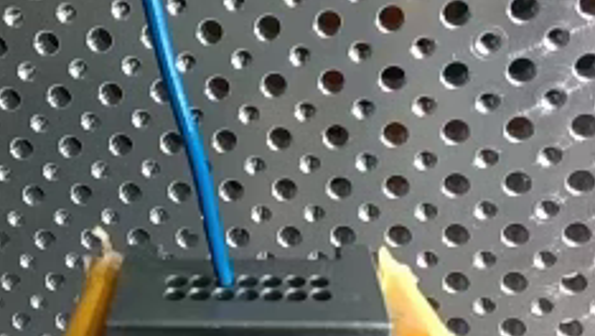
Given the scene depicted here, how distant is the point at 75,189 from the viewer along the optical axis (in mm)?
292

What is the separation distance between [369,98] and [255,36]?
0.04 meters

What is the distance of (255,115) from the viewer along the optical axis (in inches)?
10.75

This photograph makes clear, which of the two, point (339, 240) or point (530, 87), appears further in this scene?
point (339, 240)

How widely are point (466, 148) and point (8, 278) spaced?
0.637 feet

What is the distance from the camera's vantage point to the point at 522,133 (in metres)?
0.27

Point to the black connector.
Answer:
[247, 306]

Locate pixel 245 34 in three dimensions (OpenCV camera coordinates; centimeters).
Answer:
(-1.8, -4.5, 25.8)

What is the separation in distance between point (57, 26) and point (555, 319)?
0.21 meters

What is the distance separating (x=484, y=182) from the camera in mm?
271

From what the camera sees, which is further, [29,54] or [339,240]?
[339,240]

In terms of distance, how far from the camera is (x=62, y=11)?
10.37 inches

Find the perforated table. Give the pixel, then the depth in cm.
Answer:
(519, 105), 25.9 cm

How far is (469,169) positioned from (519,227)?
3.1cm

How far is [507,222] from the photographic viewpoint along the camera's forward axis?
27.7 cm

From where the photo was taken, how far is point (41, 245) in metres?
0.30

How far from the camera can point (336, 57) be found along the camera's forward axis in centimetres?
25.8

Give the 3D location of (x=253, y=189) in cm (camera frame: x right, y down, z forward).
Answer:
(-1.6, 0.8, 28.2)

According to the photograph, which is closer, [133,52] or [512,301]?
[133,52]
